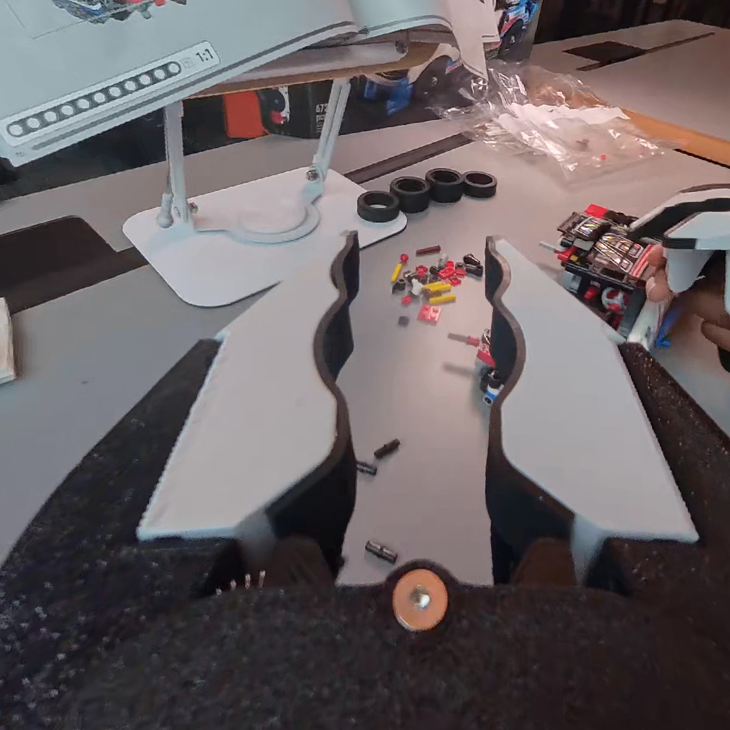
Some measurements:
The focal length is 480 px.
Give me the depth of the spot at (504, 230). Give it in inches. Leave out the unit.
18.5
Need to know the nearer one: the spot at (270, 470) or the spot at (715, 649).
spot at (715, 649)
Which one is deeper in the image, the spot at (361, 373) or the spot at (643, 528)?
spot at (361, 373)
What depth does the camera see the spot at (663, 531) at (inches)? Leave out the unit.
2.4
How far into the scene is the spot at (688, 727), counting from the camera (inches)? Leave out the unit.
1.8
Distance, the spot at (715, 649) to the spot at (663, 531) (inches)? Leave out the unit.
0.6
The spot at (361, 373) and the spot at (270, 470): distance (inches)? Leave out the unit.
10.4
